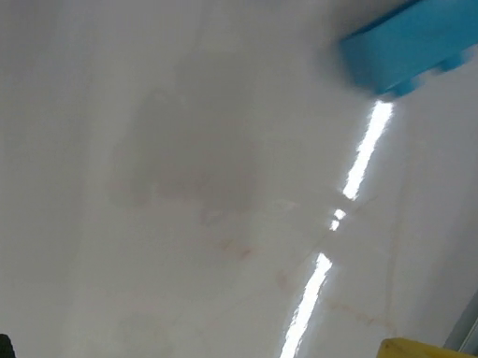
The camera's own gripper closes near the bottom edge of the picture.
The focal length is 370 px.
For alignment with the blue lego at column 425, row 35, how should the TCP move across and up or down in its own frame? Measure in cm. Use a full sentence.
The alignment correction needed for the blue lego at column 425, row 35 in gripper coordinates is 7.9 cm right and 7.4 cm up.

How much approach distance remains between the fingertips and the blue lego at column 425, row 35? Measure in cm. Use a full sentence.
Along the gripper's pointing direction, the blue lego at column 425, row 35 lies ahead of the fingertips by 7.3 cm.

